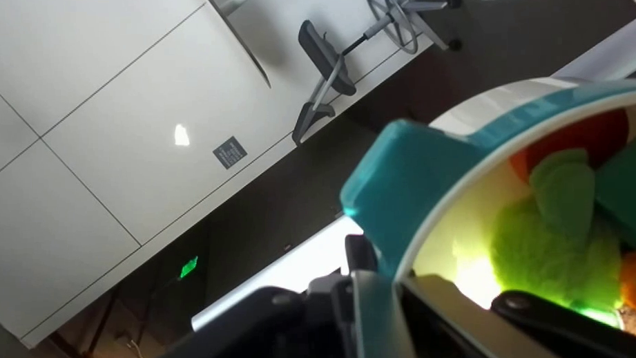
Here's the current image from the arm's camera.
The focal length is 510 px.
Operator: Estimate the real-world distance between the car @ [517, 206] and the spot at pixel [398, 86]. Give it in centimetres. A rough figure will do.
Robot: I can't find the car in this picture.
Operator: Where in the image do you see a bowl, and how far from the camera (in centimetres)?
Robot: [419, 187], 13cm
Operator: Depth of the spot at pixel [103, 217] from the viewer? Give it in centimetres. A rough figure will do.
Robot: That's 323cm.
